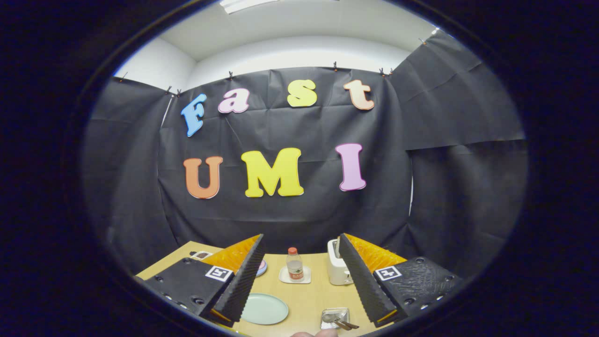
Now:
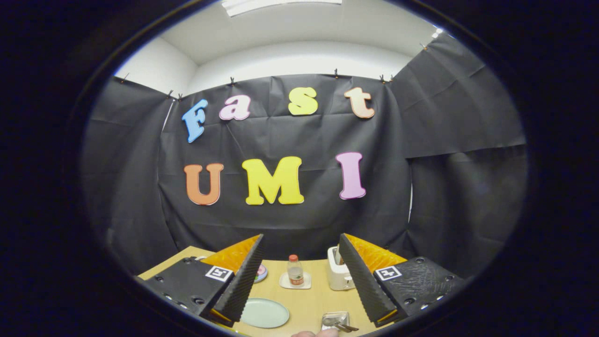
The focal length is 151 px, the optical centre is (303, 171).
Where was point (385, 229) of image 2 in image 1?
[386, 222]
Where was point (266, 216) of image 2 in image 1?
[266, 208]
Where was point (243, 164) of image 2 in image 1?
[242, 157]
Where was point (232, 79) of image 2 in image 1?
[230, 74]
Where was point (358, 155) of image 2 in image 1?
[358, 146]
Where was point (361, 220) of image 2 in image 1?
[361, 212]
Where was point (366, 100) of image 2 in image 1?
[365, 92]
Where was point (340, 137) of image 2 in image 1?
[339, 128]
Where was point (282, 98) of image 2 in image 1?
[281, 90]
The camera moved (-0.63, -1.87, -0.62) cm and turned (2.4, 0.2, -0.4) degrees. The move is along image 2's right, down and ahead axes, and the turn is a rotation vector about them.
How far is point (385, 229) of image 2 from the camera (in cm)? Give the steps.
Same point in image 1: (386, 222)
Lens distortion: too large to triangulate
Estimated depth ≈ 79.7 cm
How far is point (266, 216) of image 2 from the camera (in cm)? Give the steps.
Same point in image 1: (266, 208)
Lens distortion: too large to triangulate
Estimated depth ≈ 82.1 cm
